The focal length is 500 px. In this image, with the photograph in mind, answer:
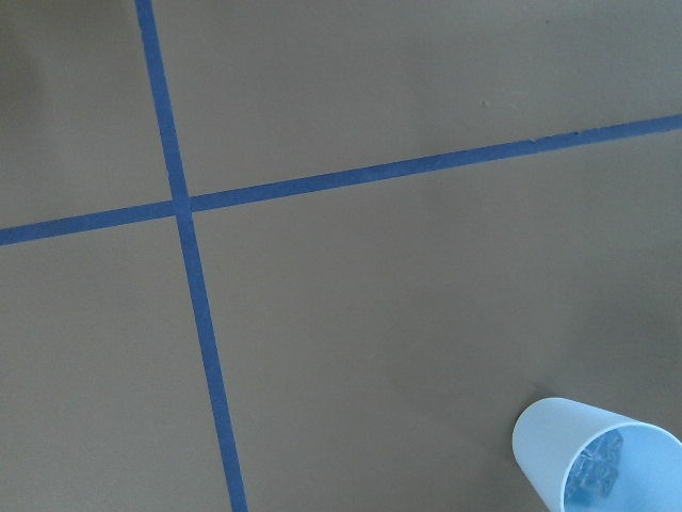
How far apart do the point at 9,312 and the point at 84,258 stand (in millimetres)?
56

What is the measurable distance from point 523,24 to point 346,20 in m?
0.12

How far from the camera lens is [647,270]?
1.113 feet

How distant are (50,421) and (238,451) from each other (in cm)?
11.6

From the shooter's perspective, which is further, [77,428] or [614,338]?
[614,338]

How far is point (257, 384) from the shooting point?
1.038 ft

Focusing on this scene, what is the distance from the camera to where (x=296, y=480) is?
0.32 metres

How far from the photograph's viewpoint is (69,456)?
30.6 cm

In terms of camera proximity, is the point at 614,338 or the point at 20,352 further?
the point at 614,338

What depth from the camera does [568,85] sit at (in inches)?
13.10

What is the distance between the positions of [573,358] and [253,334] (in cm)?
21.5

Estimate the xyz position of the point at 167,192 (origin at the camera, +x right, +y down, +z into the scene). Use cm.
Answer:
(-10.8, -4.1, 30.9)

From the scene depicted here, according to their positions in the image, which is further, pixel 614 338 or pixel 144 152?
pixel 614 338

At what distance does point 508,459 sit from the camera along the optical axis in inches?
13.05

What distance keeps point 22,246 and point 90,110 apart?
93 millimetres

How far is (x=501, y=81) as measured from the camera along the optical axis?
0.33 m

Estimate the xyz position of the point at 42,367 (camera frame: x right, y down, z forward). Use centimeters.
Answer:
(-18.4, 6.7, 30.4)

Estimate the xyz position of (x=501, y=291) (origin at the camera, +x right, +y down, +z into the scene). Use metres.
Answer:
(0.106, 0.022, 0.330)

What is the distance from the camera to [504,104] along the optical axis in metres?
0.33

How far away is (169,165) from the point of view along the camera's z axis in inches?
12.17

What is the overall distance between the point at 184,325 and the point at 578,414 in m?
0.24
